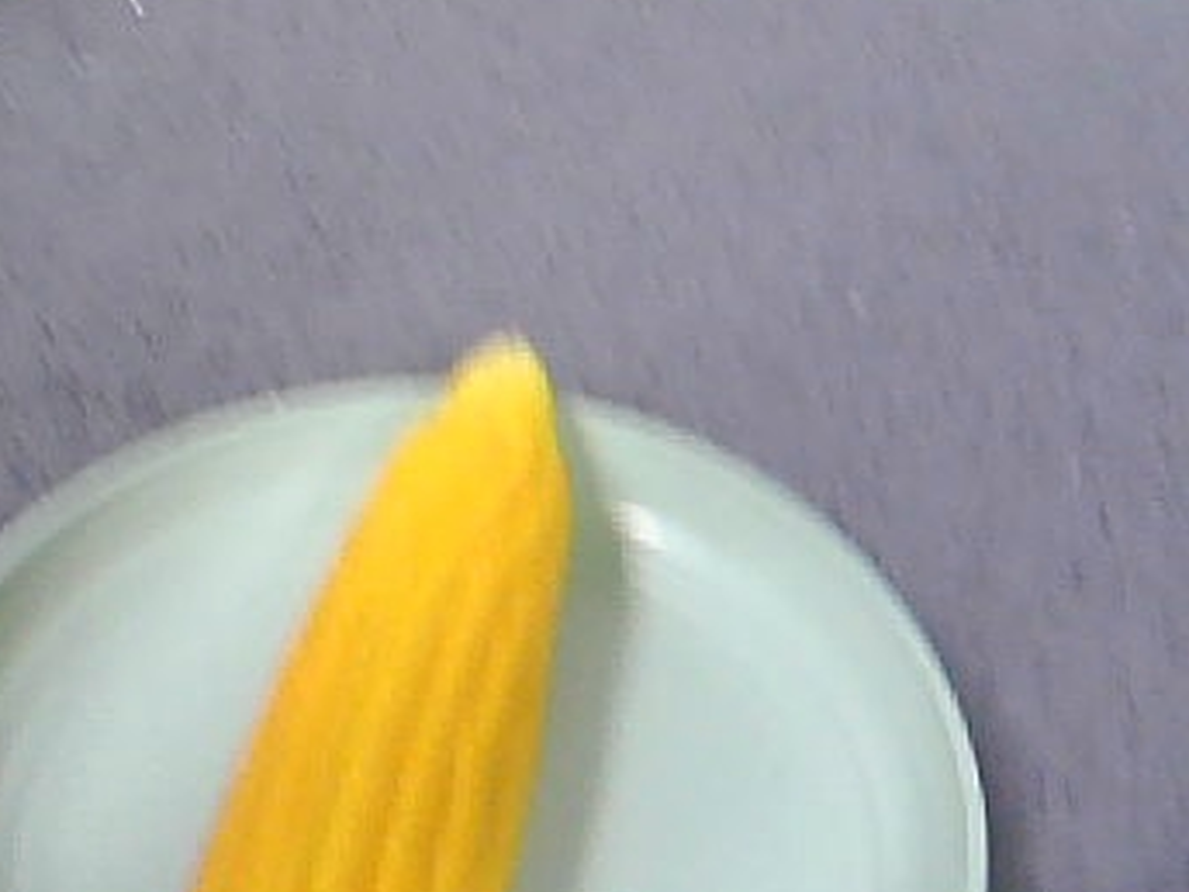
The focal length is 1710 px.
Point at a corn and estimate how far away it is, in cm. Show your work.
Position in the image: (371, 821)
Edges: (246, 752), (513, 864)
Size in the image = sqrt((513 - 246)^2 + (864 - 752)^2) = 290 px
Actual size ≈ 4.8 cm
Distance = focal length * actual size / size in the image = 1710 * 4.8 / 290 = 28.3 cm
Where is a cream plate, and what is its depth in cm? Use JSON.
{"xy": [762, 790], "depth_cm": 31.4}
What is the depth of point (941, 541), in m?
0.361
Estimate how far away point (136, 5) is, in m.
0.471
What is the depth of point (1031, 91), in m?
0.462
